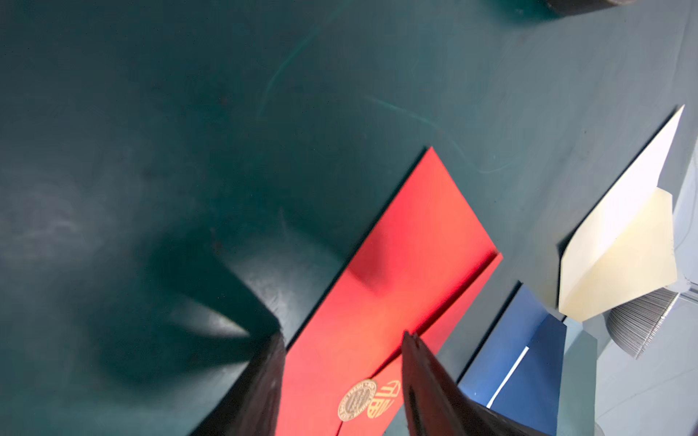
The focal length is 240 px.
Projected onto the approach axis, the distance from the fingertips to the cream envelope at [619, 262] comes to 0.166 m.
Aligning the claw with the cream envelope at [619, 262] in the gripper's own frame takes 0.321 m to the right and 0.093 m down.
